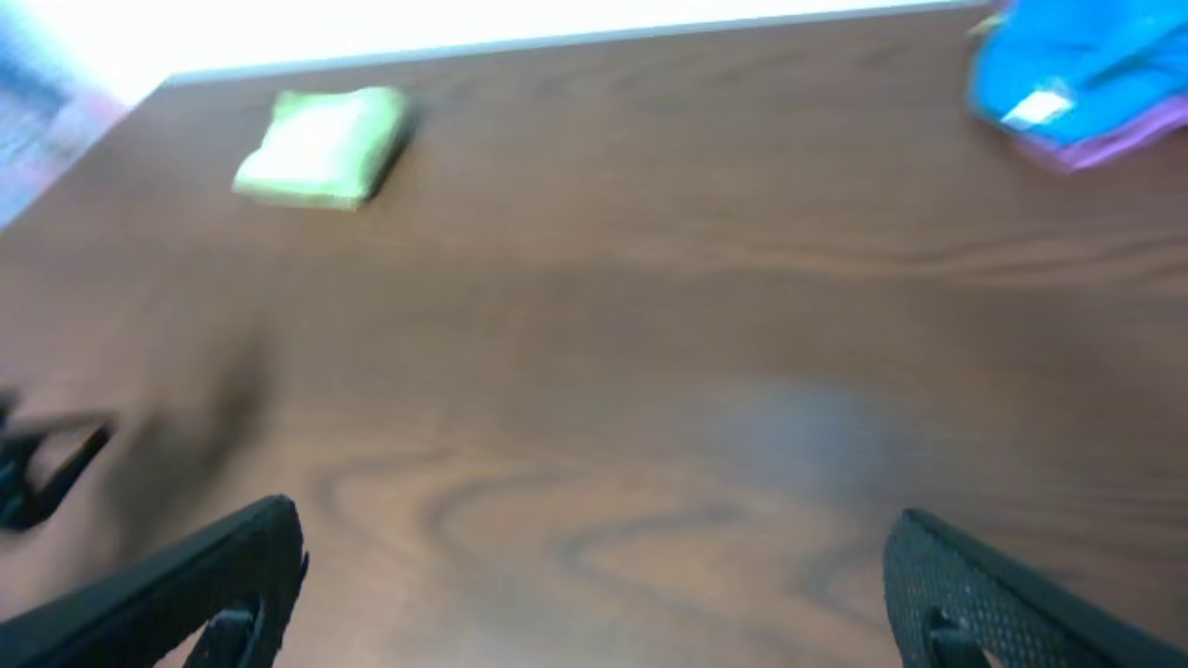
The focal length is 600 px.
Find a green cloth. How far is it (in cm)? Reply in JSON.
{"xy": [316, 164], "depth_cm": 60.9}
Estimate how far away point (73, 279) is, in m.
0.68
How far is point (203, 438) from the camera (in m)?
0.49
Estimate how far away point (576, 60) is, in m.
0.68
